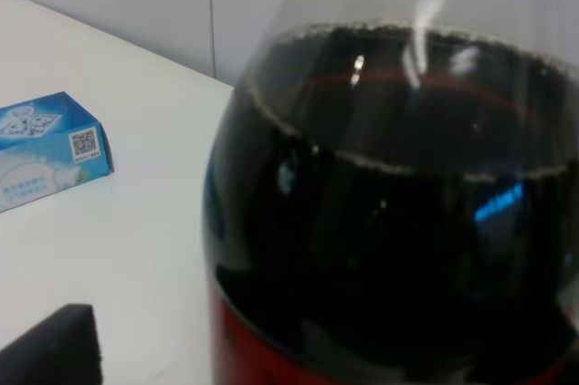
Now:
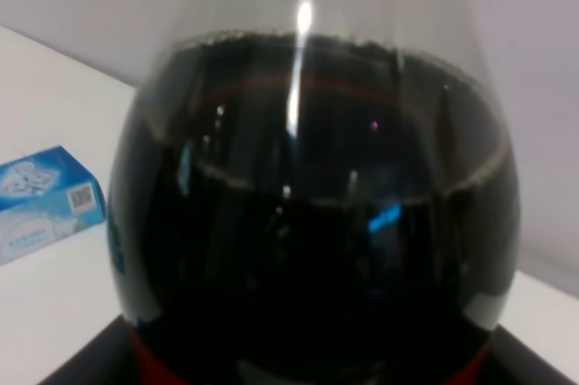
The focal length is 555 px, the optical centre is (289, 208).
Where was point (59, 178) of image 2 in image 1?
[60, 121]
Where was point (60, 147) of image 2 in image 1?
[64, 93]
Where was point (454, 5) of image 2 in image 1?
out of view
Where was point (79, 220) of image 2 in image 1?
[82, 169]
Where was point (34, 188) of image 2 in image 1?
[32, 130]
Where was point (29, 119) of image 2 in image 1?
[34, 76]
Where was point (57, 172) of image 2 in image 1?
[59, 116]
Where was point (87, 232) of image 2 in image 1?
[91, 184]
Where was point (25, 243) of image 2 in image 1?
[22, 191]
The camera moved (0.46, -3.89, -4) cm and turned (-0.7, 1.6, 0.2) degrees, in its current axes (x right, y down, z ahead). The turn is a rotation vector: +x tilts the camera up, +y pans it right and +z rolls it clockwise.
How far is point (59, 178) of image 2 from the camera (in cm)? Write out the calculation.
Same point in image 1: (60, 121)
Lens distortion: small
With the camera's turn undone = (60, 121) rotated by (0.7, -1.6, -0.2) degrees = (41, 114)
Disparity in y = 114 - 178 = -64 px
Pixels from centre = 114 - 208 = -94 px
Depth = (focal length * move down - pixels from centre * move ahead) / disparity = (555 * (-3.89) - (-94) * (-4)) / (-64) = (-2158.95 - 376) / (-64) = -2534.95 / (-64) = 39.6 cm
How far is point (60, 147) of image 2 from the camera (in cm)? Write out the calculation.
Same point in image 1: (64, 93)
Lens distortion: small
With the camera's turn undone = (64, 93) rotated by (0.7, -1.6, -0.2) degrees = (45, 85)
Disparity in y = 85 - 147 = -62 px
Pixels from centre = 85 - 208 = -123 px
Depth = (focal length * move down - pixels from centre * move ahead) / disparity = (555 * (-3.89) - (-123) * (-4)) / (-62) = (-2158.95 - 492) / (-62) = -2650.95 / (-62) = 42.8 cm
